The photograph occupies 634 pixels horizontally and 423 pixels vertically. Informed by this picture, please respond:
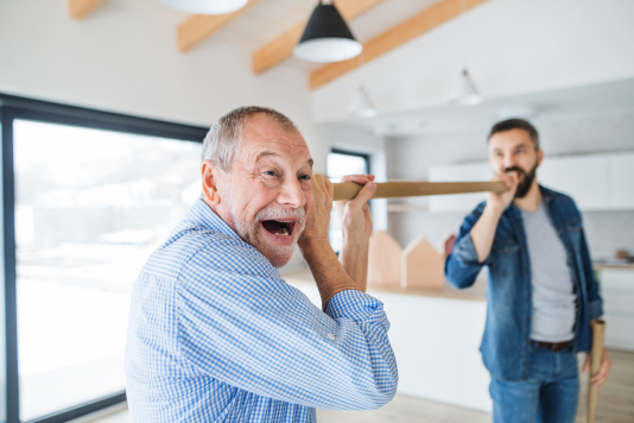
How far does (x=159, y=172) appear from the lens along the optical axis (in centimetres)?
362

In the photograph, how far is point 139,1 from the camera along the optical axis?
10.2 feet

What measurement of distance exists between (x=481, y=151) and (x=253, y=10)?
3427 millimetres

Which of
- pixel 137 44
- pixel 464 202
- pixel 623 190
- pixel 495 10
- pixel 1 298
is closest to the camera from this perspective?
pixel 1 298

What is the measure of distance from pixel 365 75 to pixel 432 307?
2.41 m

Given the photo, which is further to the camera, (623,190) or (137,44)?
(623,190)

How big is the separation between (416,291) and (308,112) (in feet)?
7.65

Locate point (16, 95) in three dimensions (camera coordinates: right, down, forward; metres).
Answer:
(-1.71, -0.66, 2.62)

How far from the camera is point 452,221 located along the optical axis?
597 cm

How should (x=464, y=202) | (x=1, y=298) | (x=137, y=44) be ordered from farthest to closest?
1. (x=464, y=202)
2. (x=137, y=44)
3. (x=1, y=298)

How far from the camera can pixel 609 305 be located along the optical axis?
436 centimetres

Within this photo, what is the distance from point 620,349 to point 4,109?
528 centimetres

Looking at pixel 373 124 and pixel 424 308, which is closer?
pixel 424 308

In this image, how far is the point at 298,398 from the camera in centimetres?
67

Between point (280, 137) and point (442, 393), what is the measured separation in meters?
2.92

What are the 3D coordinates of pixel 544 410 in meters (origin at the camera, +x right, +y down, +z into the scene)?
(0.78, 0.68, 1.57)

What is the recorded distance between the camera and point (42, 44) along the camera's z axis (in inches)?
104

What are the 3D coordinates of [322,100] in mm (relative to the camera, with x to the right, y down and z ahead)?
(56, -1144, 4754)

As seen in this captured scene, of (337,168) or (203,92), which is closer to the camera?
(203,92)

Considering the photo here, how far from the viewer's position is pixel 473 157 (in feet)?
19.1

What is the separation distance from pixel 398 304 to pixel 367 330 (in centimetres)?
264

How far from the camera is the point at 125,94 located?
3076 mm

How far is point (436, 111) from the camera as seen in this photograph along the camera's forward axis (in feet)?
14.6
